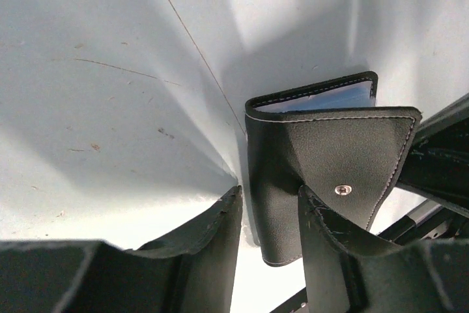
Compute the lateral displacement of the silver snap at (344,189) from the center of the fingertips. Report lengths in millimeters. Right by 41 mm
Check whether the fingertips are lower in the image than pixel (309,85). Yes
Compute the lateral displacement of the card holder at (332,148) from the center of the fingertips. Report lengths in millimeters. Right by 31 mm
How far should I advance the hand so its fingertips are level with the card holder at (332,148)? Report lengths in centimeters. 0.6 cm
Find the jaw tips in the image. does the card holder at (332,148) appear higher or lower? Higher
